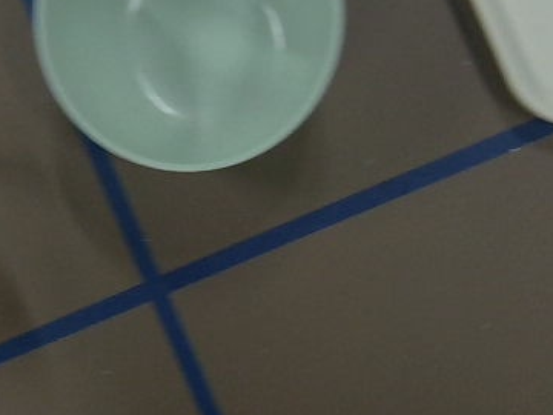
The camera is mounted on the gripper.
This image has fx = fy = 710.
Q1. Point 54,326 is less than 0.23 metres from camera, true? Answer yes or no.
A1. No

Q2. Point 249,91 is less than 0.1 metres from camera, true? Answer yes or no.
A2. No

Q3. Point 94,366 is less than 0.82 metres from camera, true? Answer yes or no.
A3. Yes

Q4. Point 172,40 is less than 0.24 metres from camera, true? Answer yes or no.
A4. No

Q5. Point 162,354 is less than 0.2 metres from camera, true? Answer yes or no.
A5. No

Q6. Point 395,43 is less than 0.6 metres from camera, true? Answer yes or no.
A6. Yes

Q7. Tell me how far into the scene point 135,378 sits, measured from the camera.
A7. ~0.357 metres

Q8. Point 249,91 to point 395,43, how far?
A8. ~0.075 metres

